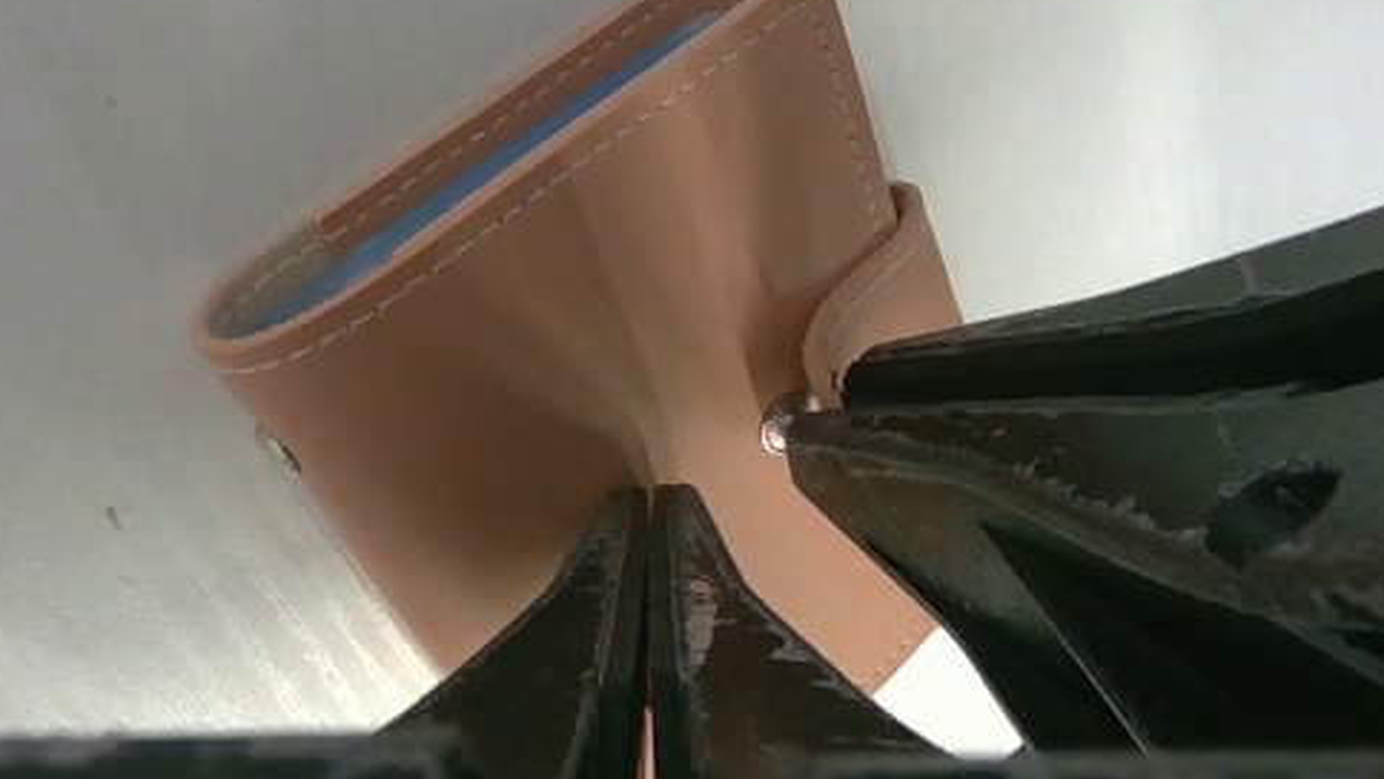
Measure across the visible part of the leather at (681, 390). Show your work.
Actual span ≈ 8.0 cm
Edges: (385, 596), (927, 221)
Apparent span = √((927 − 385)² + (596 − 221)²) = 659 px
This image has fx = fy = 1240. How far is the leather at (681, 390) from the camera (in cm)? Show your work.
Depth = focal length × actual span / apparent span = 1240 × 8.0 / 659 = 15.1 cm
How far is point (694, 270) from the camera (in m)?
0.139
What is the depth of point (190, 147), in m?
0.120
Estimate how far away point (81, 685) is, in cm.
13.5
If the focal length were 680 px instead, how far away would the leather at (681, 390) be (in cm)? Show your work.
Depth = focal length × actual span / apparent span = 680 × 8.0 / 659 = 8.3 cm
